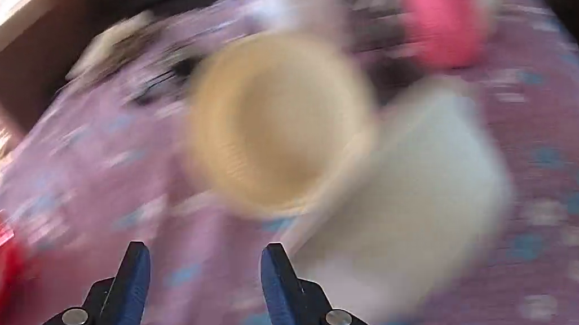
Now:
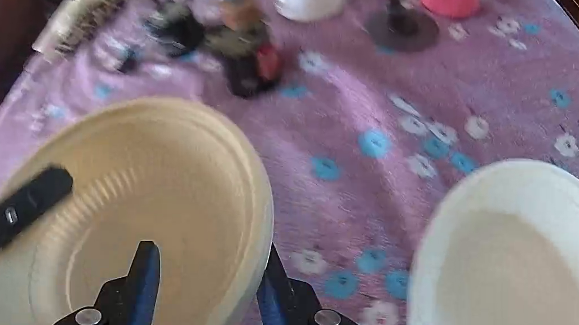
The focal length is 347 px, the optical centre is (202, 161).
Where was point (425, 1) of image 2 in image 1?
[421, 50]
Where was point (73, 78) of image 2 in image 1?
[95, 108]
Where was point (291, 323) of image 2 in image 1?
on the gripper
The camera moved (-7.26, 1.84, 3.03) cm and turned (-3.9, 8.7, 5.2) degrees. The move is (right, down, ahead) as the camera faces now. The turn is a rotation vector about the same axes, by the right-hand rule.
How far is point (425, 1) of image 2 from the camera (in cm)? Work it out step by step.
Same point in image 1: (421, 50)
Lens distortion: too large to triangulate
Depth ≈ 30.1 cm
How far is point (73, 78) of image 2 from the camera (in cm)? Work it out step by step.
Same point in image 1: (95, 108)
Lens distortion: too large to triangulate
Depth ≈ 51.5 cm
